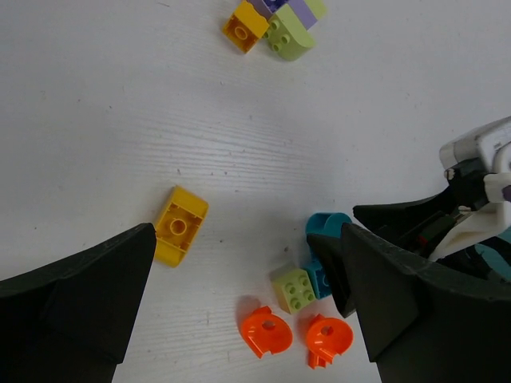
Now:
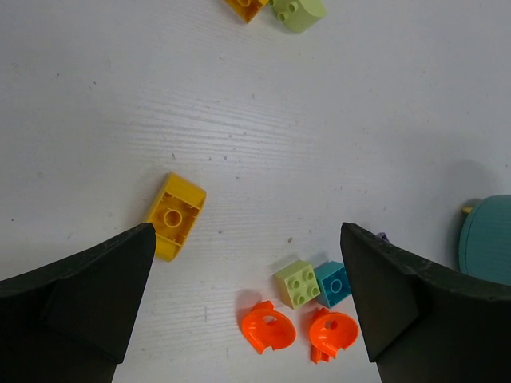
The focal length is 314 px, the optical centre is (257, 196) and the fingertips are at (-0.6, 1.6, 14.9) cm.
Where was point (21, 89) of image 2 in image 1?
[47, 113]
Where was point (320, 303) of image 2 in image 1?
[316, 309]
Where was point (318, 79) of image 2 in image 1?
[310, 102]
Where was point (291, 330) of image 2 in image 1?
[289, 334]
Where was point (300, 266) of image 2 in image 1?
[296, 273]
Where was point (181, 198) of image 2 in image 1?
[186, 208]
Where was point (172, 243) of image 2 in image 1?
[177, 249]
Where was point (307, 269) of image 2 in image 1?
[303, 276]
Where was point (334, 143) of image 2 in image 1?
[326, 159]
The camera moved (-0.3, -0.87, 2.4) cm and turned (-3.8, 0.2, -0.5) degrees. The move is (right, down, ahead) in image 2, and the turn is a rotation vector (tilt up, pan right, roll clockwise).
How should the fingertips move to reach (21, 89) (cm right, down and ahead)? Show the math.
In image 1: (47, 113)
Lens distortion: small
With the camera's turn undone = (47, 113) rotated by (3.8, -0.2, 0.5) degrees = (42, 88)
Parallax in x = 42 - 21 = 21 px
Pixels from centre = 42 - 257 = -215 px
Depth = (focal length · move right - pixels from centre · move ahead) / parallax = (314 · (-0.3) - (-215) · 2.4) / 21 = (-94.2 - (-516)) / 21 = 421.8 / 21 = 20.1 cm
Right of the camera ≈ -15.3 cm
Down from the camera ≈ -6.9 cm
From the fingertips = (right, down, depth) - fingertips = (-15.3, -6.9, 20.1) - (-0.6, 1.6, 14.9) = (-14.7, -8.5, 5.2) cm
Is that point where the fingertips would close? no
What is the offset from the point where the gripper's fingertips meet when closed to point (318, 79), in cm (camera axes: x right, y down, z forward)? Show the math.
In image 1: (310, 102)
Lens distortion: small
With the camera's turn undone = (310, 102) rotated by (3.8, -0.2, 0.5) degrees = (311, 79)
Parallax in x = 311 - 318 = -7 px, too small to triangulate
Depth by eye ≈ 30.7 cm
Right of the camera = (x - centre x) · depth / focal length = (318 - 257) · 30.7 / 314 = 6.0 cm
Down from the camera = (y - centre y) · depth / focal length = (79 - 196) · 30.7 / 314 = -11.4 cm
From the fingertips = (right, down, depth) - fingertips = (6.0, -11.4, 30.7) - (-0.6, 1.6, 14.9) = (6.6, -13.0, 15.8) cm
Is that point where the fingertips would close? no
